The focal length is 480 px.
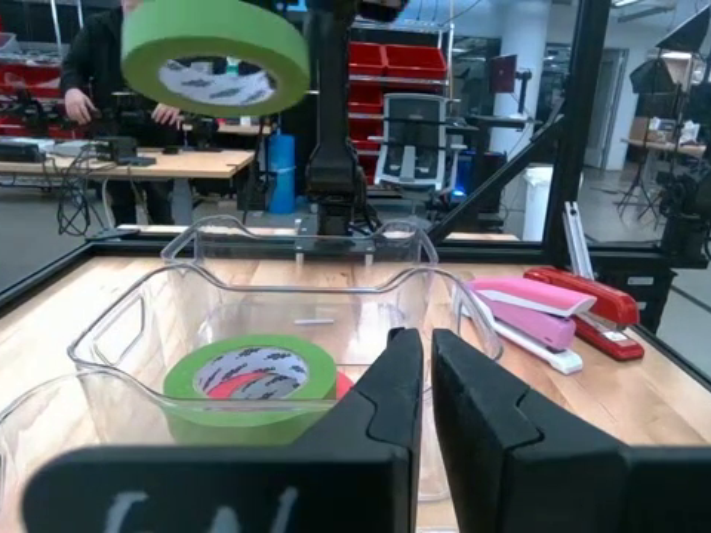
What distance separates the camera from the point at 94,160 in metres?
2.126

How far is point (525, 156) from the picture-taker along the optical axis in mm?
743

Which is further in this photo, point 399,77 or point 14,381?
point 399,77

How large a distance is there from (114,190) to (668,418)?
2.460 metres

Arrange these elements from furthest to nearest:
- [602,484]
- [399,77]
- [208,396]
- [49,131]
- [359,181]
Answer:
[399,77] > [49,131] > [359,181] > [208,396] > [602,484]

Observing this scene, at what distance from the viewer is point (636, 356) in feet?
1.605

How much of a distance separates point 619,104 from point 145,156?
368.0cm

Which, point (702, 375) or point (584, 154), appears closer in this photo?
point (702, 375)

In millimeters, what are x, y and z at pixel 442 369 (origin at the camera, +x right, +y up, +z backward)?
(16, -19, -88)

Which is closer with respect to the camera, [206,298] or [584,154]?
[206,298]

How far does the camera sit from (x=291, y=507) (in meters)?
0.036

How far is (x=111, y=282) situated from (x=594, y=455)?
0.701m

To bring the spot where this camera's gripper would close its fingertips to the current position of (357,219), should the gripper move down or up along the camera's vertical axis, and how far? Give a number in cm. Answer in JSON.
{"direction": "up", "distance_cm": 9.4}

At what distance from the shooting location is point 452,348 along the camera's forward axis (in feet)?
0.298

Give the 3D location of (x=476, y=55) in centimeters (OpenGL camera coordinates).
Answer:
(96.9, 169.0, -379.2)

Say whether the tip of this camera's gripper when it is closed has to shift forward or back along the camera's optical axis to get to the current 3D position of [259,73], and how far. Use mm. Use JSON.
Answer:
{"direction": "forward", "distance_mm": 214}

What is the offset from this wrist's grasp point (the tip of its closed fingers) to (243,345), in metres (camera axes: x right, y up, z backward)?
(-0.107, -0.044, -0.284)

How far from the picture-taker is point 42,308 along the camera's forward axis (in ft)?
1.881

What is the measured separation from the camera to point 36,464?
13.24 inches

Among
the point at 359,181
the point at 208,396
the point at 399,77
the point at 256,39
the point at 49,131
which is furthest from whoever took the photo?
the point at 399,77

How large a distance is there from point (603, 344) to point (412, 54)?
3.331m

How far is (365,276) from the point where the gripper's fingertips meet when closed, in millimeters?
600

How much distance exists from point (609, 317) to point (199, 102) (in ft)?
1.460

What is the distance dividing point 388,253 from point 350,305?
23.6 cm

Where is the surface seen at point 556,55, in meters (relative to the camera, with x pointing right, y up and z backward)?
(1.638, 1.722, -3.813)

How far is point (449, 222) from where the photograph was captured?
777mm

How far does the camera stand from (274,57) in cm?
30.3
